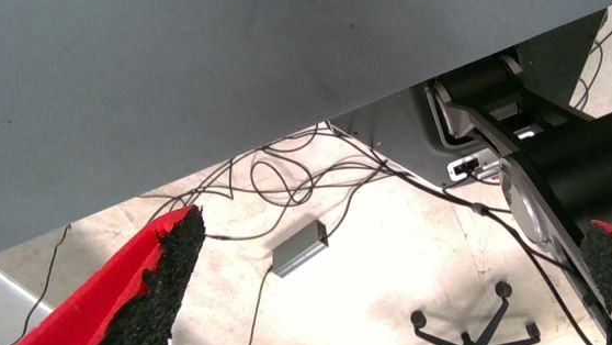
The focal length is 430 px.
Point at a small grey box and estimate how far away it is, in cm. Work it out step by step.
Position in the image: (297, 248)
Endpoints: (272, 267), (324, 230)
Apparent size = √((324 - 272)² + (267 - 230)²) = 64 px
Actual size ≈ 22.9 cm
Depth = focal length × actual size / apparent size = 430 × 22.9 / 64 = 153.9 cm
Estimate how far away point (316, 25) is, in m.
0.189
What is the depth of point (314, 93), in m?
0.207
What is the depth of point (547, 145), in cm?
50.8
